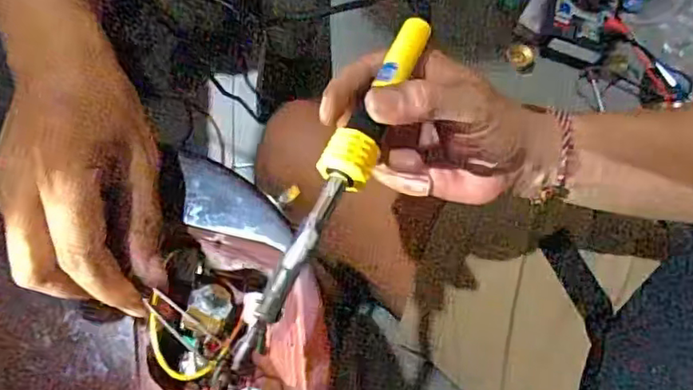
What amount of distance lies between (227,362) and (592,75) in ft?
1.57

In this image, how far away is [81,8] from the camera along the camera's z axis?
0.33 meters

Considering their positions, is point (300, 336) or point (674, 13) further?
point (674, 13)

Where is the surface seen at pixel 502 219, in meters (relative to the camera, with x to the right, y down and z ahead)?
(0.118, 0.019, 0.455)

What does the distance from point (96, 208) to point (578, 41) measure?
0.50 meters

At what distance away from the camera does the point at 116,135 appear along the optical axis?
0.30 meters

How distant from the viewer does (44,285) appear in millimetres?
278

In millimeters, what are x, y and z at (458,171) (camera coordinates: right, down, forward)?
(67, -14, 361)

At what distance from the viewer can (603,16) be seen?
1.992ft

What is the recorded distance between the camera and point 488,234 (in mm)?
459

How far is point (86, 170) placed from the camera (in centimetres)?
27.9

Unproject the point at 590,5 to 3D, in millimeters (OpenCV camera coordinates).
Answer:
(249, -194, 612)

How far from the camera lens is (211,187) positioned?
345 mm

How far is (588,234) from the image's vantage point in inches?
17.70

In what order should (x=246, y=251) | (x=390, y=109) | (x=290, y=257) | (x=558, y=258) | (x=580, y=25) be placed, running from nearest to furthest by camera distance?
(x=290, y=257)
(x=390, y=109)
(x=246, y=251)
(x=558, y=258)
(x=580, y=25)

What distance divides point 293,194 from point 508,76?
34.6 cm

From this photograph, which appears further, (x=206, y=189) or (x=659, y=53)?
(x=659, y=53)

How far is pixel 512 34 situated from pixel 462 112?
1.126 feet

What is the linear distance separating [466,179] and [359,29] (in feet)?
1.54

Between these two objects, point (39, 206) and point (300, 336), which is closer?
point (39, 206)

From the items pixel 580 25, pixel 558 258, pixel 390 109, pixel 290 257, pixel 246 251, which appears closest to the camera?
pixel 290 257

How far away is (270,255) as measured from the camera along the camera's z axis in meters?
0.33

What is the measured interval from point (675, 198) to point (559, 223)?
8.5 cm
